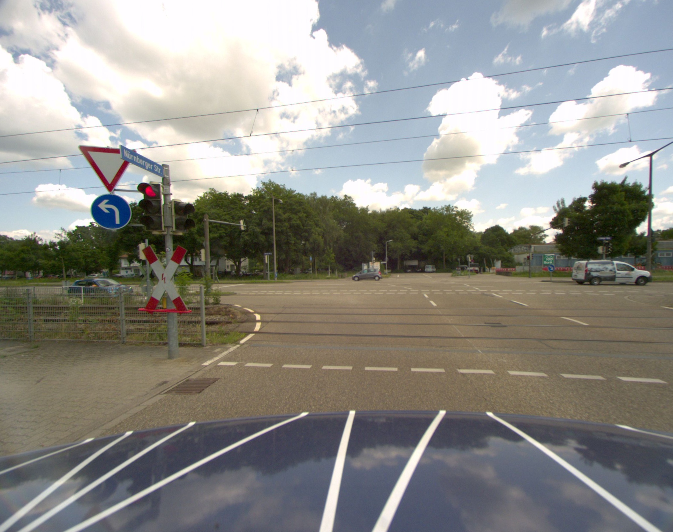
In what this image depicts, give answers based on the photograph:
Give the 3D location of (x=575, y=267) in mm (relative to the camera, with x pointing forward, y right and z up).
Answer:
(18074, 17145, -101)

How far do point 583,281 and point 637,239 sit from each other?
33576mm

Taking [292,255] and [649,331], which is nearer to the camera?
[649,331]

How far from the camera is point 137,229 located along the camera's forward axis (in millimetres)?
44526

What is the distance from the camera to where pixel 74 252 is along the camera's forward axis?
62429mm

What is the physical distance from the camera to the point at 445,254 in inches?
2920

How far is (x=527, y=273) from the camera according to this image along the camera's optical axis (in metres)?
35.0

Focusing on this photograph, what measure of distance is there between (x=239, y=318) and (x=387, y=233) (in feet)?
225

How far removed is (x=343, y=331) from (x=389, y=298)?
21.8 feet

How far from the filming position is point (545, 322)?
7.25 metres

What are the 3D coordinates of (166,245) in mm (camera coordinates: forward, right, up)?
(46343, -27961, 3334)

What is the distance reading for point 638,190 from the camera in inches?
1182

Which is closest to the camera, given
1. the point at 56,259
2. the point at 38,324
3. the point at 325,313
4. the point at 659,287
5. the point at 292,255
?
the point at 38,324

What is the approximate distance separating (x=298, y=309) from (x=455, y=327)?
674cm

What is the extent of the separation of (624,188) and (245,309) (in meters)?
45.5

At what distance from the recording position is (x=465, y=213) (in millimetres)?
63164

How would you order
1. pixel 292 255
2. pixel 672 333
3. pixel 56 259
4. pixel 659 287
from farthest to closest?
1. pixel 56 259
2. pixel 292 255
3. pixel 659 287
4. pixel 672 333

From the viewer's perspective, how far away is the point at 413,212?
77309 millimetres

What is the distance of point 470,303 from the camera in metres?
10.9

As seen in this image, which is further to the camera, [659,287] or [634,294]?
[659,287]

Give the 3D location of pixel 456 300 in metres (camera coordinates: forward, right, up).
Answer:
(12.08, 5.66, -1.62)

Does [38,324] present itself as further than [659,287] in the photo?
No

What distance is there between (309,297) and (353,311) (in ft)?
20.3
